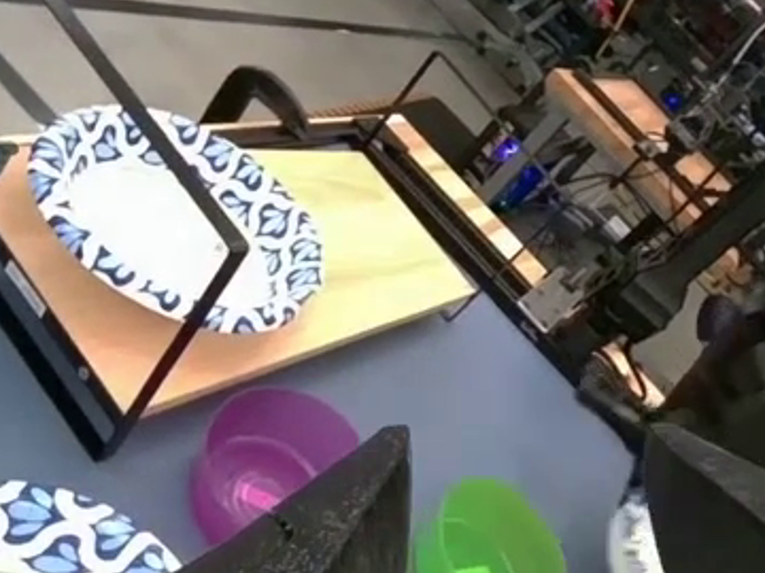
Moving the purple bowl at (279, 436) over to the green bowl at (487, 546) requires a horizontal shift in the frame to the right.
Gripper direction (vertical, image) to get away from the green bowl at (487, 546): up.
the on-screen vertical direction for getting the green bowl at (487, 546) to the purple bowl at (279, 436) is up
